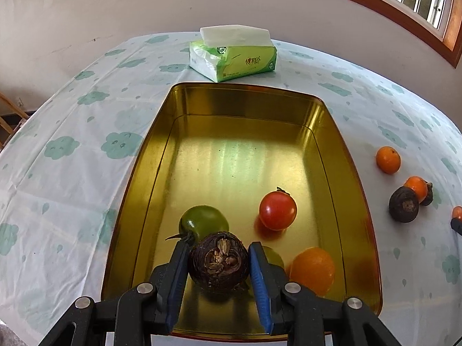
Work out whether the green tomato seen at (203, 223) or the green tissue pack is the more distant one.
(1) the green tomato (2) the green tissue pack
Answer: 2
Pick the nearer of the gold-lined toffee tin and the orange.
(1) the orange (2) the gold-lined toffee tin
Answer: 1
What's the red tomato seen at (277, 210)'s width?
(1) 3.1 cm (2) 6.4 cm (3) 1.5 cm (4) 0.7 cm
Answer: 1
